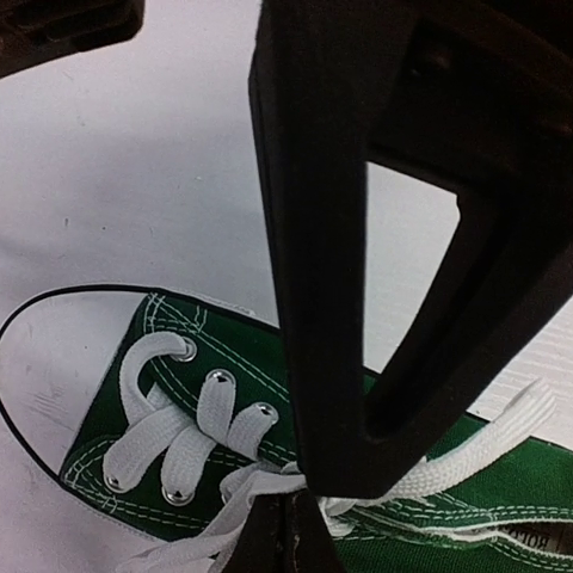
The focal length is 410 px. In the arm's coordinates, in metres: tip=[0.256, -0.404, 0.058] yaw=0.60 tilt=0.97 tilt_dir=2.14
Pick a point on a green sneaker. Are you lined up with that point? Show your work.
Green sneaker: pixel (158, 418)
Going straight down, the gripper lands at: (290, 484)
Error right in the image ≈ -0.037 m
Error up in the image ≈ 0.017 m
Image right, in the arm's axes = (cos(yaw), sin(yaw)) = (cos(0.60), sin(0.60)) = (0.825, 0.565)
Image up, in the arm's axes = (-sin(yaw), cos(yaw)) = (-0.565, 0.825)
Move = error right × image right + error up × image up = -0.037 × (0.825, 0.565) + 0.017 × (-0.565, 0.825) = (-0.040, -0.007) m
Target = tip + move = (0.256, -0.404) + (-0.040, -0.007) = (0.216, -0.411) m
Distance to move = √((-0.040)² + (-0.007)²) = 0.041 m
Lined up (within 0.02 m)? 0.041 ≥ 0.02, so no
